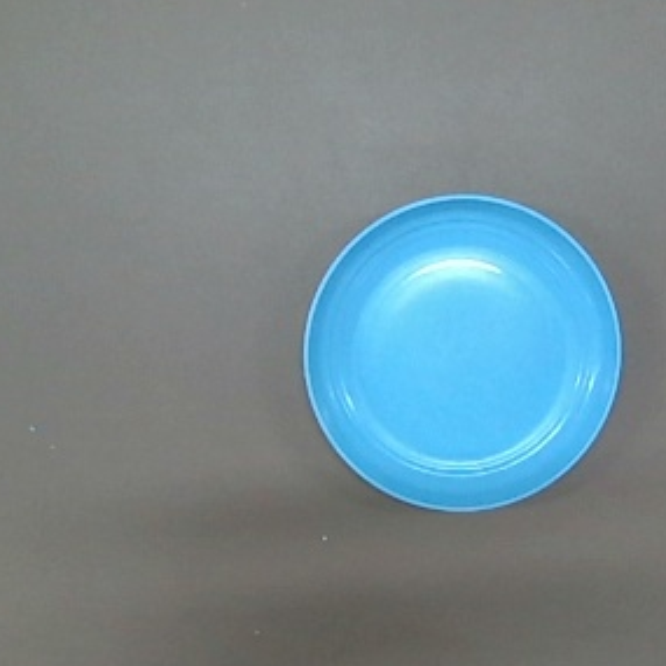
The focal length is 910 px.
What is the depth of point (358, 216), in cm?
57.3
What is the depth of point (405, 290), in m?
0.571
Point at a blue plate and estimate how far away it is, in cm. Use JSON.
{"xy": [463, 354], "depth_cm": 57.9}
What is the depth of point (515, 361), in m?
0.580
